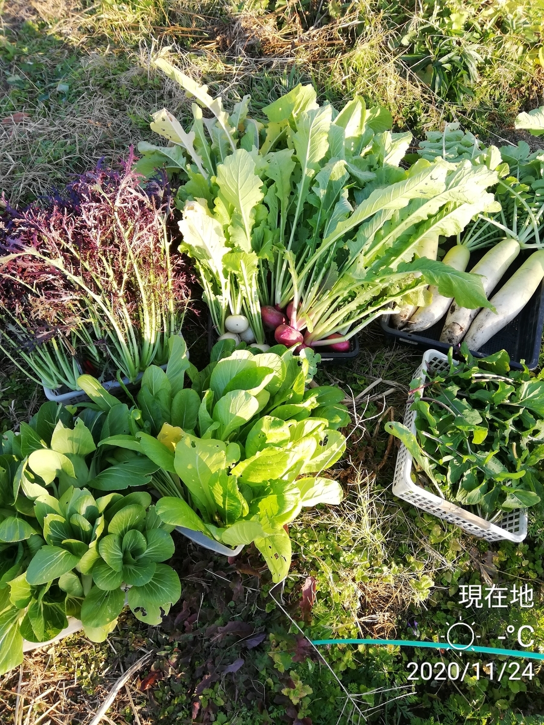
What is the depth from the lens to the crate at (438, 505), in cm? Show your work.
Opposite edges: (424, 353), (521, 542)
Real size across the line of sight ≈ 38.9 cm
Size in the image = √((521 − 424)² + (542 − 353)²) = 212 px
Focal length ≈ 540 px
Distance = focal length × real size ÷ size in the image = 540 × 38.9 ÷ 212 = 99.1 cm
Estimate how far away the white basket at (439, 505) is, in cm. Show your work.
Opposite edges: (423, 356), (520, 542)
Real size across the line of sight ≈ 38.5 cm
Size in the image = √((520 − 423)² + (542 − 356)²) = 210 px
Distance = focal length × real size ÷ size in the image = 540 × 38.5 ÷ 210 = 99.0 cm
